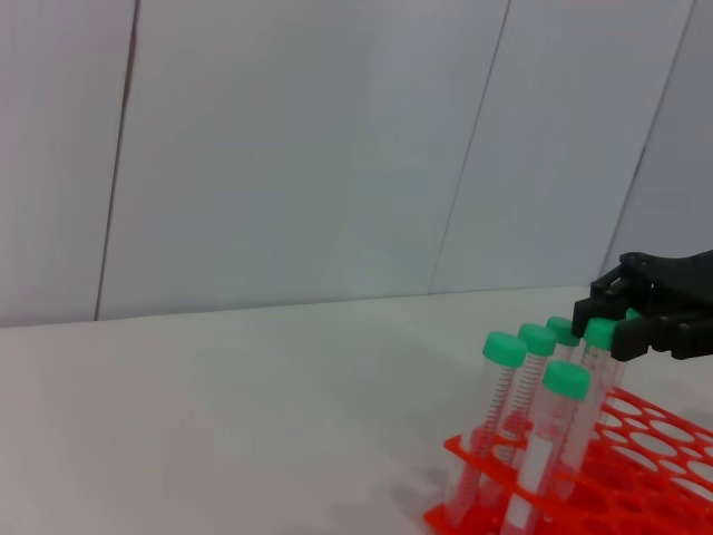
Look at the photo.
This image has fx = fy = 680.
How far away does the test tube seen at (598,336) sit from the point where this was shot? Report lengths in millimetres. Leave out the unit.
368
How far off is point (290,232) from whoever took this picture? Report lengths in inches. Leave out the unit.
24.8
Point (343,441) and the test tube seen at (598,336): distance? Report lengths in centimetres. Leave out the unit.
17.8
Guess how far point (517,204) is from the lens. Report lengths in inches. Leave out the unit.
32.6
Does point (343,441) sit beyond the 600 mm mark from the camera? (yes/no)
no
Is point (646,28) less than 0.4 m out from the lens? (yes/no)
no
